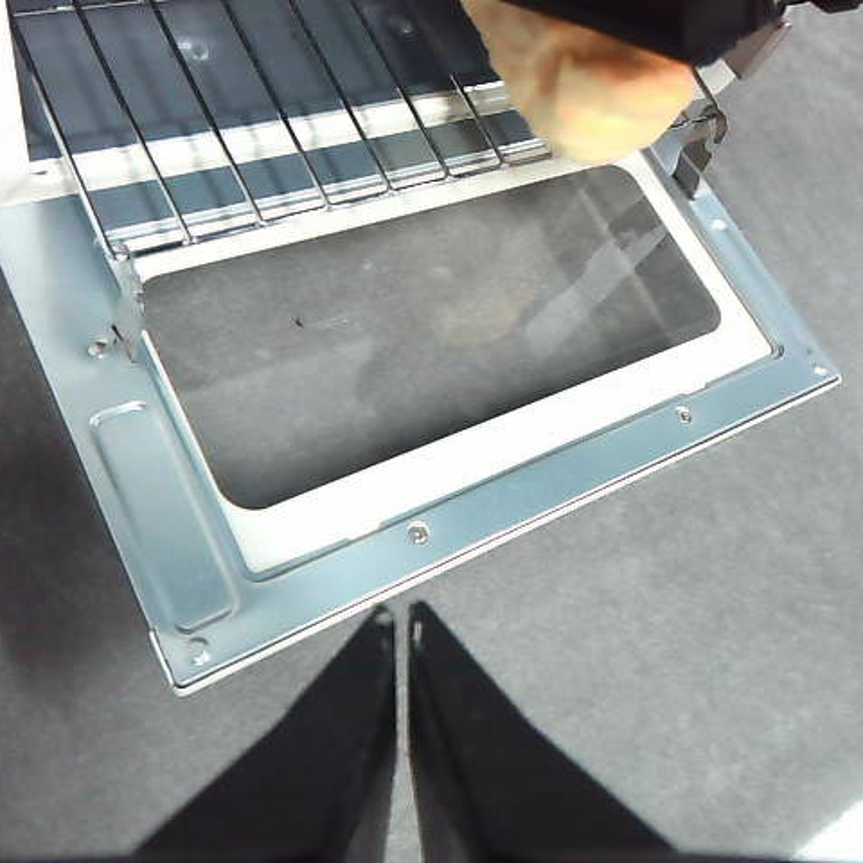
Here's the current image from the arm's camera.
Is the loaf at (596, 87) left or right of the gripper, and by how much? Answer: Right: 5.8 cm
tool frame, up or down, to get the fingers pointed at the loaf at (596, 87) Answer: Up
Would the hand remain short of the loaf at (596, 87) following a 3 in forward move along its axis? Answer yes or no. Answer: Yes
